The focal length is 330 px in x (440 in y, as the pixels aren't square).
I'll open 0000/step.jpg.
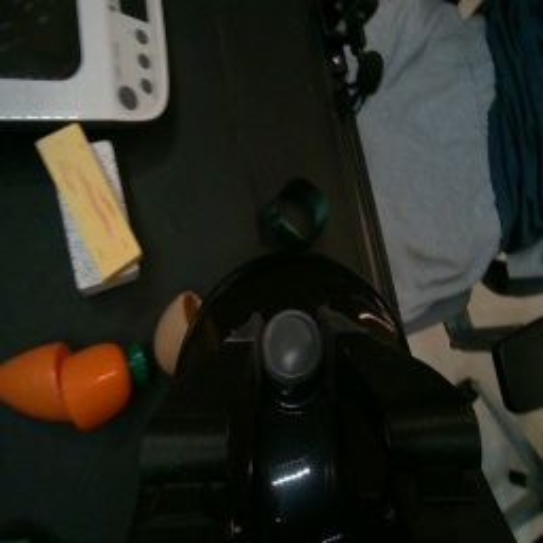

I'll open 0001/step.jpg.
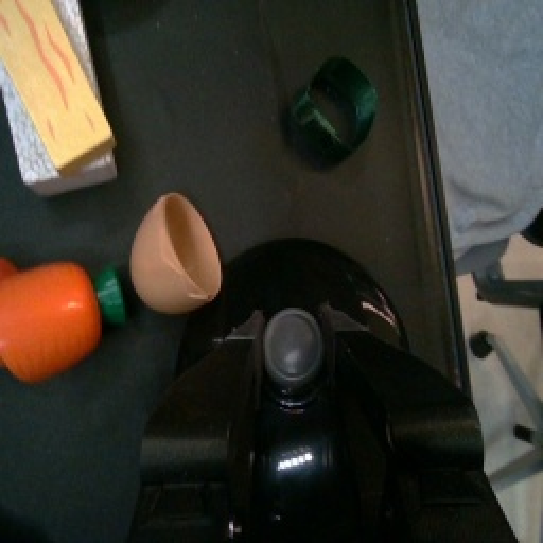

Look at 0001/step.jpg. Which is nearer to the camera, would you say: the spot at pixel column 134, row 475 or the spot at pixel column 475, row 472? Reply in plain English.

Checking the spot at pixel column 134, row 475 against the spot at pixel column 475, row 472, the one with less depth is the spot at pixel column 475, row 472.

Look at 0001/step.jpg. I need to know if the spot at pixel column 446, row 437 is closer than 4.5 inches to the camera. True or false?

True.

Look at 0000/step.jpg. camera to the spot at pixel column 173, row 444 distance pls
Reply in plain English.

The spot at pixel column 173, row 444 lies at roughly 2.8 inches from the camera.

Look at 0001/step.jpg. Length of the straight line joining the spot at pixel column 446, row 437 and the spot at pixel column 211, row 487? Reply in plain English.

The distance from the spot at pixel column 446, row 437 to the spot at pixel column 211, row 487 is 2.0 inches.

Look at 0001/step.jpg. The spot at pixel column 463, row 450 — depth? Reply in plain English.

In camera coordinates, the spot at pixel column 463, row 450 has a depth of 2.7 inches.

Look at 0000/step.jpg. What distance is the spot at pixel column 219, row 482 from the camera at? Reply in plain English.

The spot at pixel column 219, row 482 appears at a camera distance of 2.7 inches.

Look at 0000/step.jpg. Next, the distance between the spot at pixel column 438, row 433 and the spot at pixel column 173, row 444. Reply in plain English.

The distance separating the spot at pixel column 438, row 433 and the spot at pixel column 173, row 444 is roughly 2.2 inches.

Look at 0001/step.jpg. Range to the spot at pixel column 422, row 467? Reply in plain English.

From the look of it, the spot at pixel column 422, row 467 is 2.7 inches from the camera.

